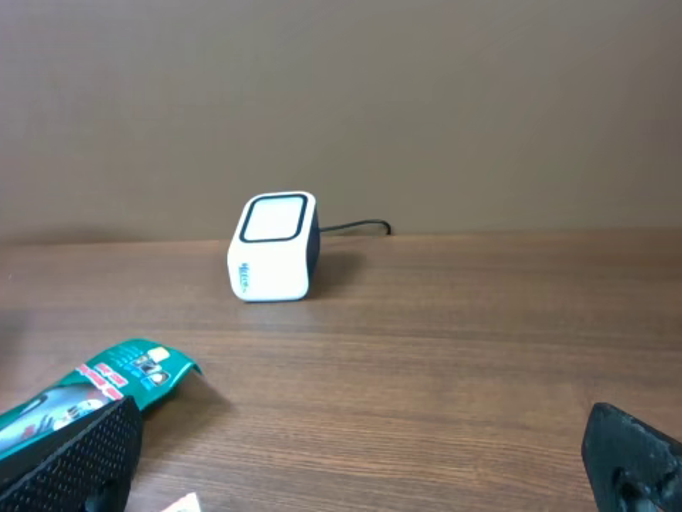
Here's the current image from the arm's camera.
Prompt: Distance, please: fingertips to the teal packet at (x=137, y=370). Use meters. A rough figure will do.
Response: 0.33 m

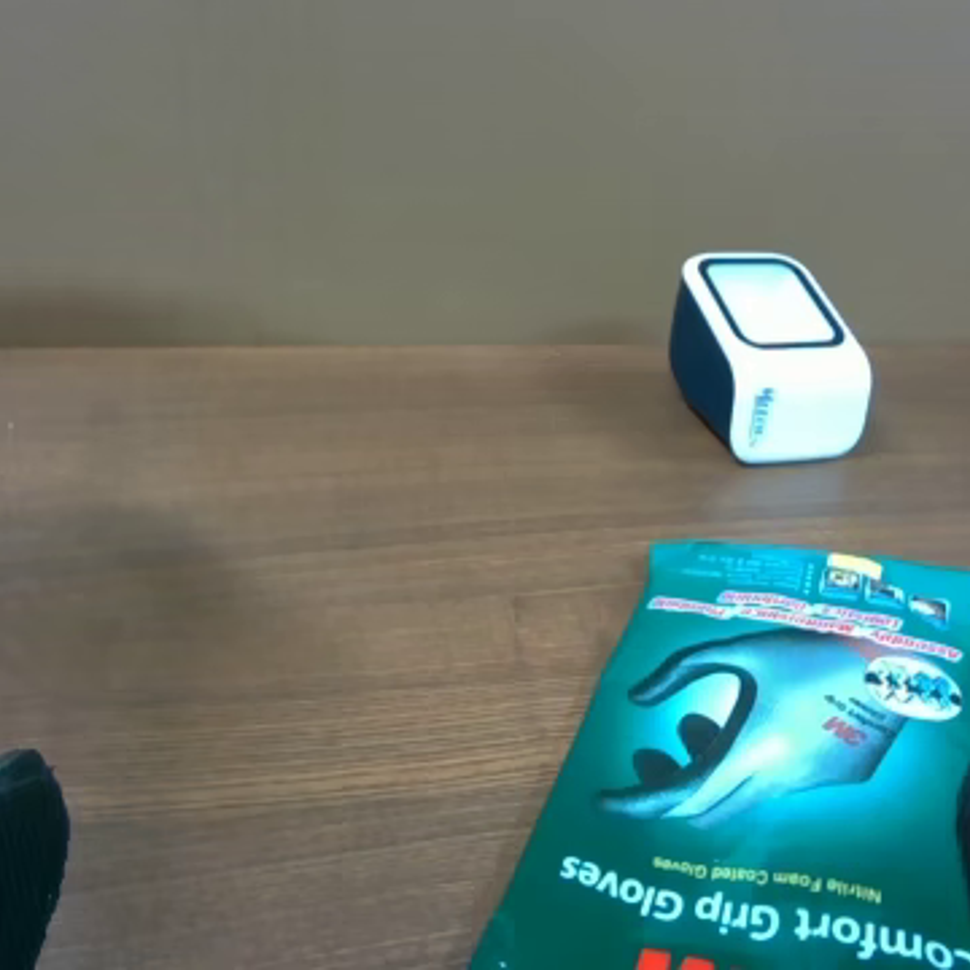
Prompt: Distance, please: fingertips to the packet at (x=745, y=839). Use meters. A rough figure will do.
Response: 0.19 m

